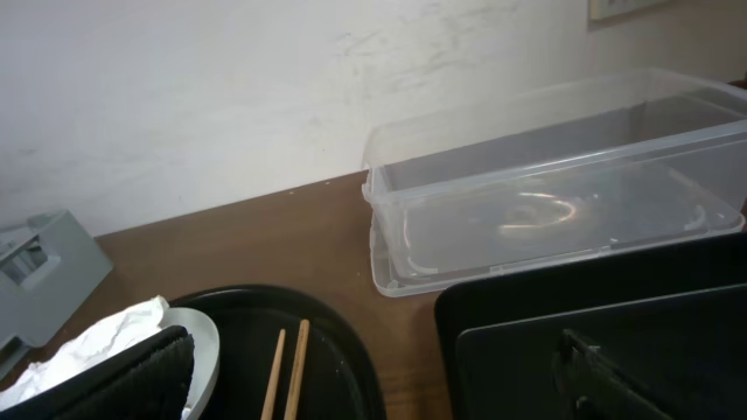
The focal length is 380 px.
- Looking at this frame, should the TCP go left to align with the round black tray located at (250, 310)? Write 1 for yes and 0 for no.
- 1
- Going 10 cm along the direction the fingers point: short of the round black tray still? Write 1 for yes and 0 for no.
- 1
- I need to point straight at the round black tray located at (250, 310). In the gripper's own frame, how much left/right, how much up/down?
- 12.2 cm to the left; 18.1 cm down
